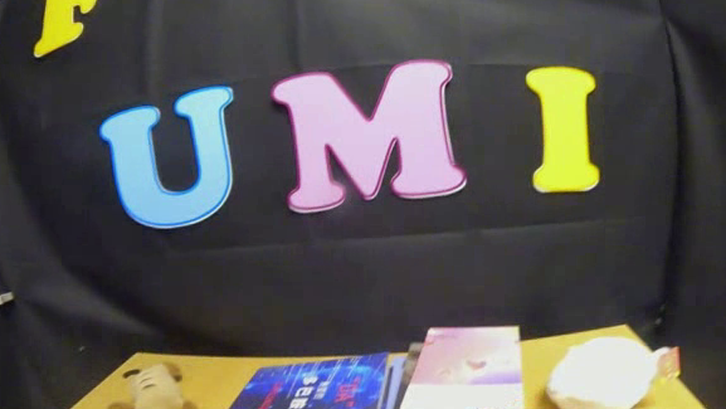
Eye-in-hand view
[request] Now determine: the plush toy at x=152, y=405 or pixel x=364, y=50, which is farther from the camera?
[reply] Pixel x=364, y=50
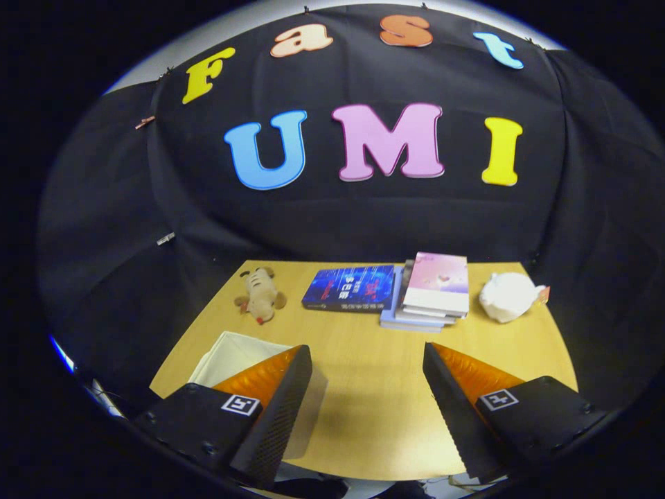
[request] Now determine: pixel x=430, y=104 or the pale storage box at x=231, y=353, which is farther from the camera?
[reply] Pixel x=430, y=104
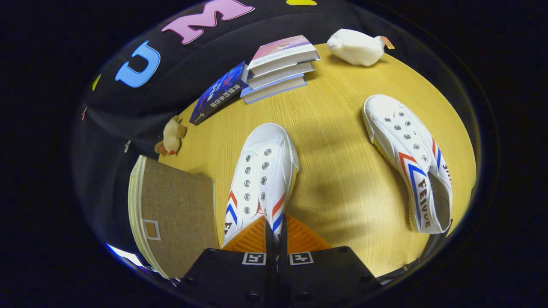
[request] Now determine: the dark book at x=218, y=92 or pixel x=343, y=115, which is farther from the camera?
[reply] The dark book at x=218, y=92
